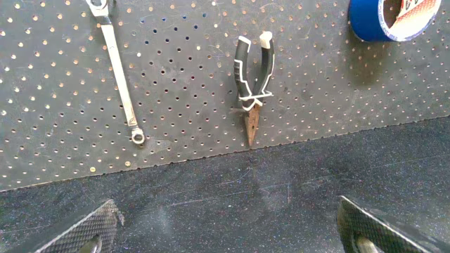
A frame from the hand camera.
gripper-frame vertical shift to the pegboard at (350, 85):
down 2.8 cm
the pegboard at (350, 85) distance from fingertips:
35.3 cm
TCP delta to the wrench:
left 14.5 cm, up 7.6 cm and forward 20.0 cm
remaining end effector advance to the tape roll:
29.5 cm
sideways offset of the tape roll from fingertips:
right 23.7 cm
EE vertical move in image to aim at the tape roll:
up
